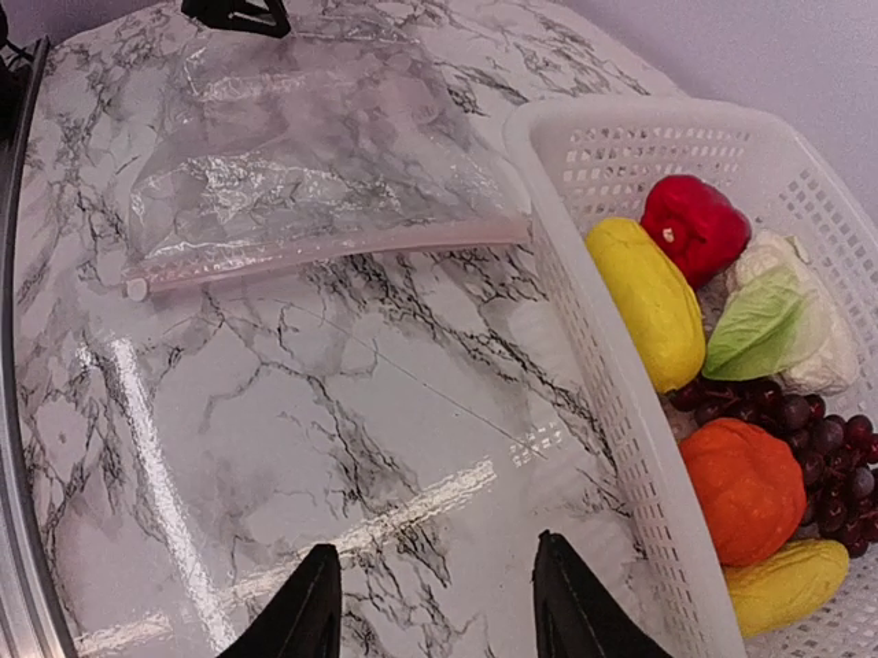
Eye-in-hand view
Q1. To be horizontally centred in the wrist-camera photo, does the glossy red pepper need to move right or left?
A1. Left.

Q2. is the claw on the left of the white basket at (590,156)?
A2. Yes.

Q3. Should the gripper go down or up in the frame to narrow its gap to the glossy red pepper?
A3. Up.

